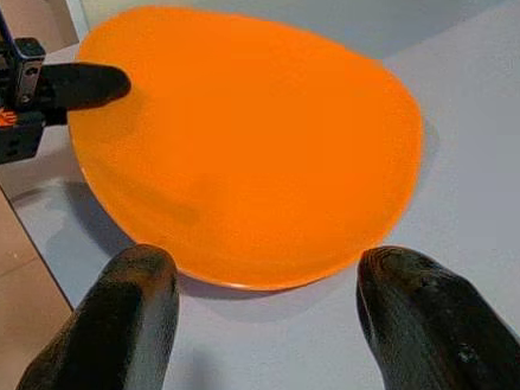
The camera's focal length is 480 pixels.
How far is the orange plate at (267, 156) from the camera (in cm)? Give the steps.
Actual size ≈ 20.0 cm
Opposite edges: (69, 125), (415, 179)
Size in pixels = sqrt((415 - 69)^2 + (179 - 125)^2) = 350 px
Distance from the camera = focal length * actual size / size in pixels = 480 * 20.0 / 350 = 27.4 cm
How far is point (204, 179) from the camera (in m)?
0.275
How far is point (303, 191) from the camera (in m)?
0.287
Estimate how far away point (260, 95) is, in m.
0.319
